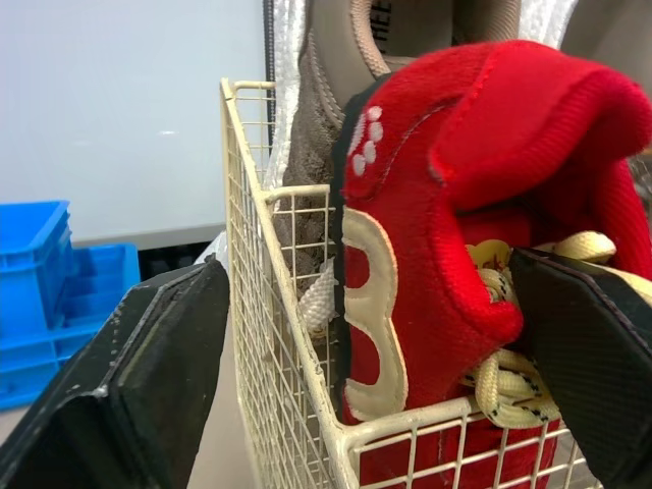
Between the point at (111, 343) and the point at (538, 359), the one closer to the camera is the point at (111, 343).
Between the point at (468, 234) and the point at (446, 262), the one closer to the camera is the point at (446, 262).
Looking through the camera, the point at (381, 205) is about four inches away.
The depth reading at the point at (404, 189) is three inches.
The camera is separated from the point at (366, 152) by four inches.
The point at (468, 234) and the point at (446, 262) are one inch apart.
